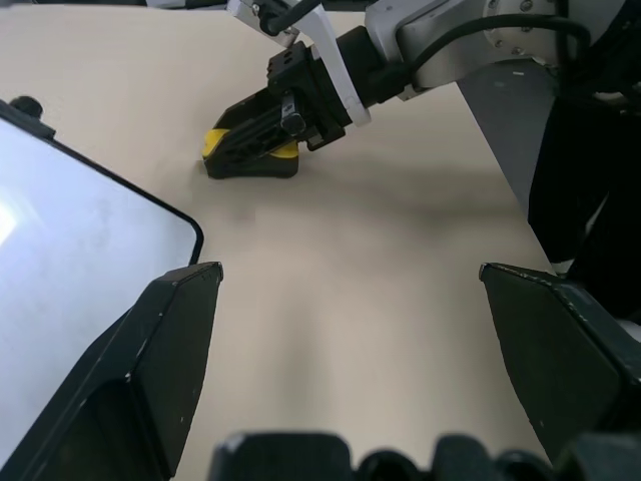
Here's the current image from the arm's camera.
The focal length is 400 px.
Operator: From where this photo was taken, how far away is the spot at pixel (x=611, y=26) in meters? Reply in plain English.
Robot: Looks like 0.211 m.
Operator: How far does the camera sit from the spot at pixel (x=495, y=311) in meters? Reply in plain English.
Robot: Depth: 0.096 m.
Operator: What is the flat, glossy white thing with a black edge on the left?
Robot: It looks like a small whiteboard with a black frame.
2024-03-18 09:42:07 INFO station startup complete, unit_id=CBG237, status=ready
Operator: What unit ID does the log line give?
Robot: CBG237
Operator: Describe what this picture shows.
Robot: Between two dark gripper fingers, a pale tabletop is seen with a black-framed white board on the left and another robot arm holding a black and yellow object near the top.
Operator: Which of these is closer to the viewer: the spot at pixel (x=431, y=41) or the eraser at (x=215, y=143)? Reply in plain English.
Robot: The spot at pixel (x=431, y=41) sits closer.
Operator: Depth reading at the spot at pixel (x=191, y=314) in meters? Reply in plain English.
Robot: It's about 0.081 m away.
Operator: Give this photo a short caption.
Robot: Robot arm working at a table
